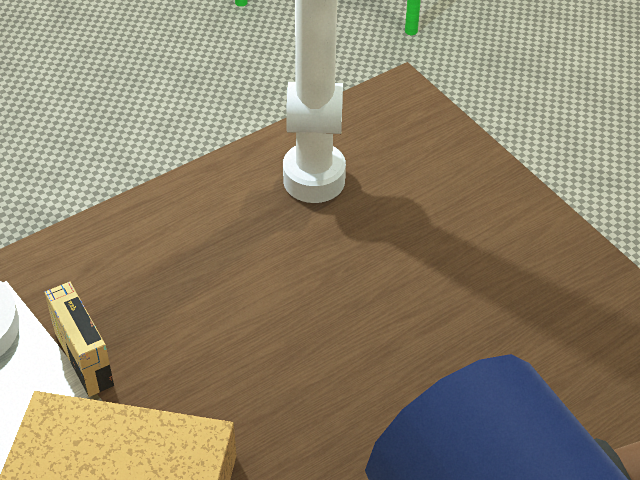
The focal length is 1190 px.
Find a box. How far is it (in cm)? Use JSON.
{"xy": [79, 339], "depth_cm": 111.3}
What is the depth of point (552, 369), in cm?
118.1
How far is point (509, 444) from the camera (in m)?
0.58
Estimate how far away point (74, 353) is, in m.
1.12
